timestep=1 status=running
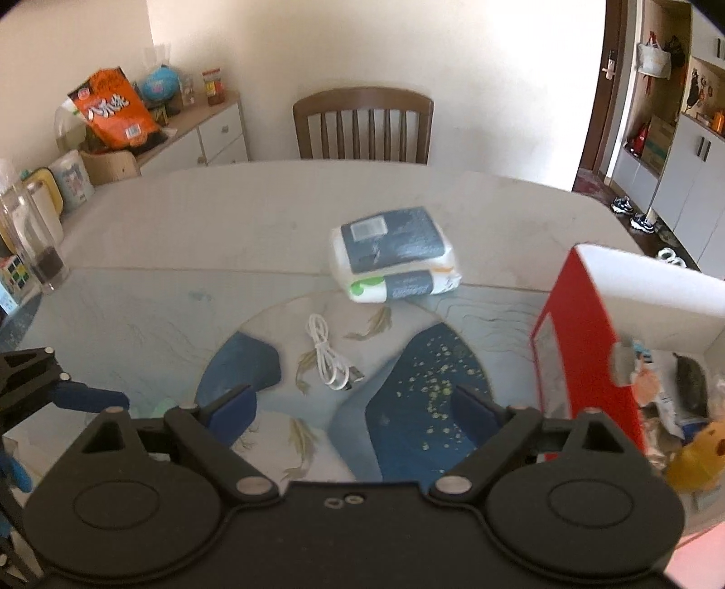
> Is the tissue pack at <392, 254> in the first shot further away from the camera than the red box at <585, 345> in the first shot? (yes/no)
yes
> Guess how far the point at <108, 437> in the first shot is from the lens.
0.068 m
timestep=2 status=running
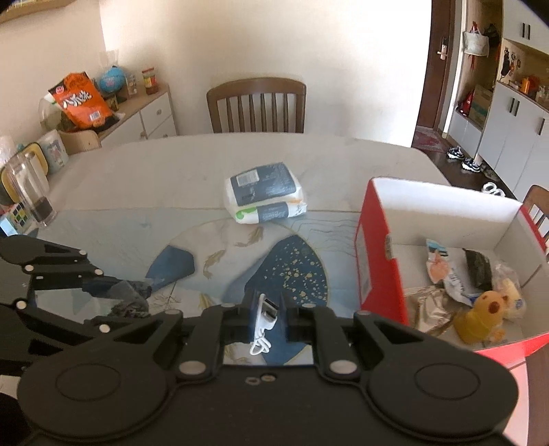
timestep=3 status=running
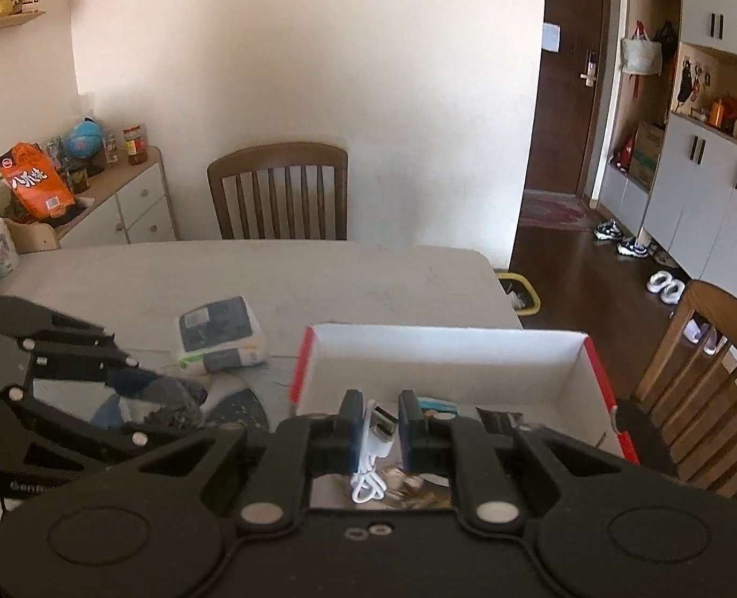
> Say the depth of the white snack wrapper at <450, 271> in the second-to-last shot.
0.282 m
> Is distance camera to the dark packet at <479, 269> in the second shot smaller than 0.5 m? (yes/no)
yes
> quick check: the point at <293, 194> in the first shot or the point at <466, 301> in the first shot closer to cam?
the point at <466, 301> in the first shot
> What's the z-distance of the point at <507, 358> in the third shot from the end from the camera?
0.276 m
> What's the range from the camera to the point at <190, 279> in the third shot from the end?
0.362 m
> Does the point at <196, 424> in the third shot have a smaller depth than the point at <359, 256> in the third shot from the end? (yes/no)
yes
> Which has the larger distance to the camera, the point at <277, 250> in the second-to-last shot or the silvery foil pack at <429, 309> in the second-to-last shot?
the point at <277, 250> in the second-to-last shot
